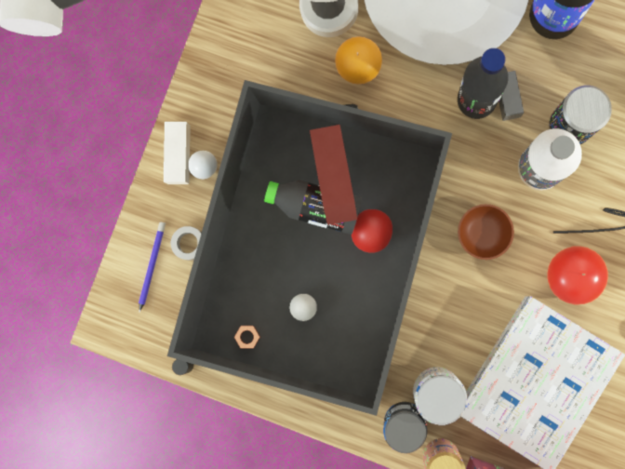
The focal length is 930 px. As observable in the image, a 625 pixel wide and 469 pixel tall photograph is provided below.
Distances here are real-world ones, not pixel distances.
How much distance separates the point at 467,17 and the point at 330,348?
0.541 m

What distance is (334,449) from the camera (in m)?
2.019

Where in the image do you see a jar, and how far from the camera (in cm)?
(439, 395), 123.2 cm

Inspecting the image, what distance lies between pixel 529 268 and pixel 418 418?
0.954 feet

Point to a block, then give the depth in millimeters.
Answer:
[177,153], 1397 millimeters

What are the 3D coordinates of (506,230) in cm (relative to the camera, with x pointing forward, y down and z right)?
(135.9, -0.6, 28.6)

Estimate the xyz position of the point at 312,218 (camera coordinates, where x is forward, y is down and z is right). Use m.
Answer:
(1.301, -0.023, -0.001)

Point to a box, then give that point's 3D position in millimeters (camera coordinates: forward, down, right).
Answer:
[539, 383], at (1294, 210, 320)

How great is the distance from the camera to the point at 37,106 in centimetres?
213.4

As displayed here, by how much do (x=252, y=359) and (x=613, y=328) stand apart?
535 millimetres

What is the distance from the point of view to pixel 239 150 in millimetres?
1357

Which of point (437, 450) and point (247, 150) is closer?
point (437, 450)

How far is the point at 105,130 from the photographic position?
6.943ft

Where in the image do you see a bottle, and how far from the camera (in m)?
(483, 84), 1.221 m

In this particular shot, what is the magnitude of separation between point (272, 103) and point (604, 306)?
0.576m

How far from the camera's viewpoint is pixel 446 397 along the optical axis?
1231 millimetres

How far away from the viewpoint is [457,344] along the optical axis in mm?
1367

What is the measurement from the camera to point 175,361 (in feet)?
4.467

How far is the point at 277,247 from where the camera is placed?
1398 mm

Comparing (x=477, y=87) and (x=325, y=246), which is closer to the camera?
(x=477, y=87)
